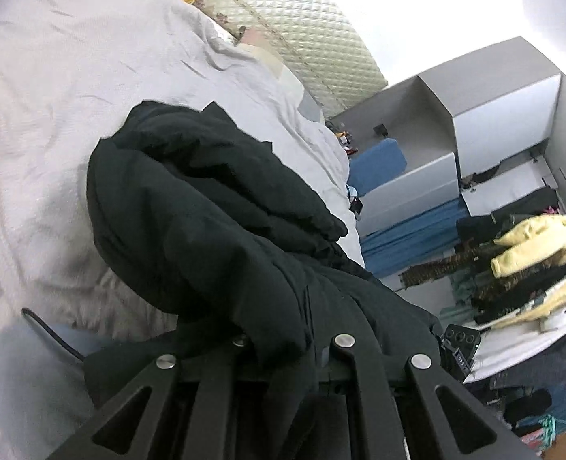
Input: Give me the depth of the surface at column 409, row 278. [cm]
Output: 130.3 cm
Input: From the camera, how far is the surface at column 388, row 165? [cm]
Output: 136.9 cm
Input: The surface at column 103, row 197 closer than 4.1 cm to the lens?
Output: no
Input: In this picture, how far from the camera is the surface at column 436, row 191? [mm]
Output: 1646 mm
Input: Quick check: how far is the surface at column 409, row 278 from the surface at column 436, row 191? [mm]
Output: 813 mm
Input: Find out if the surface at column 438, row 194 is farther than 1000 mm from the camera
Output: yes
